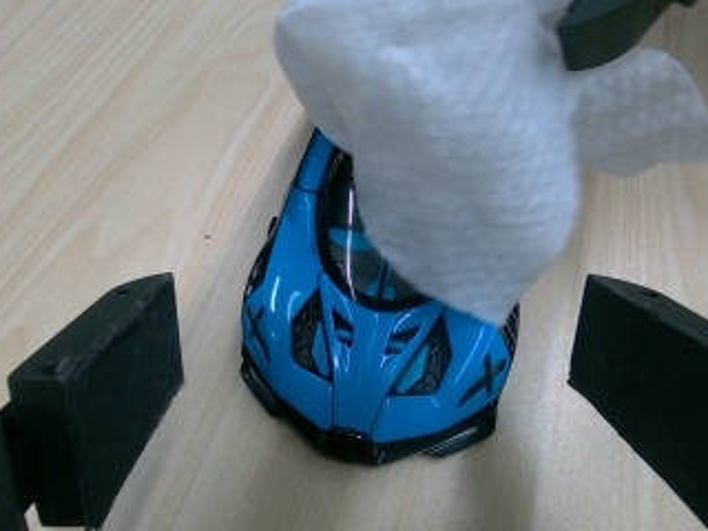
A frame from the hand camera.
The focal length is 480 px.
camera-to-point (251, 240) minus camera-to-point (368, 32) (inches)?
2.5 inches
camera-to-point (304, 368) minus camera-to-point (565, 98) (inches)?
0.8 inches
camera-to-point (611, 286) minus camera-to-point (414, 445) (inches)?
-1.0 inches
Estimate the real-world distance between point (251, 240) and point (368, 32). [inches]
3.2 inches
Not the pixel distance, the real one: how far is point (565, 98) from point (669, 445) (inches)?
2.5 inches
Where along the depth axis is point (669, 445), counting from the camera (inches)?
3.0 inches
